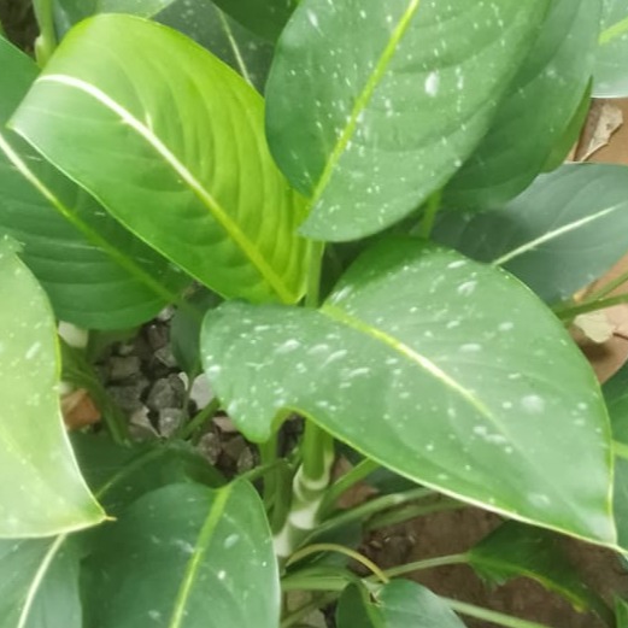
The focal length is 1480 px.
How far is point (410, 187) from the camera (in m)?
0.733
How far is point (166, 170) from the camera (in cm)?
73.8
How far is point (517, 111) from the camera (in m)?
0.825
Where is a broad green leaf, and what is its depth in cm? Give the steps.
Position in the image: (429, 385)
Edge pixels: (219, 309), (606, 446)
Size in the image = sqrt((606 - 219)**2 + (446 - 309)**2) = 411 px
True size ~ 19.0 cm
Depth = focal length * true size / size in the image = 1480 * 19.0 / 411 = 68.4 cm
